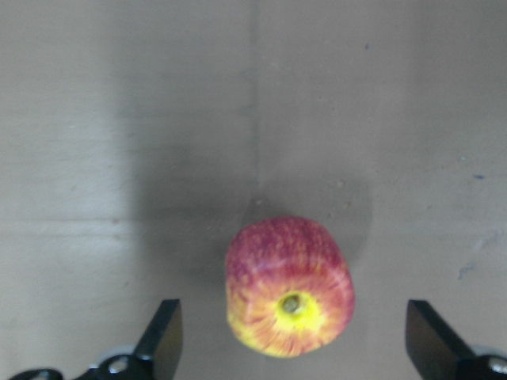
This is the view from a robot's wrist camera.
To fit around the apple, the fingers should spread 6.1 cm.
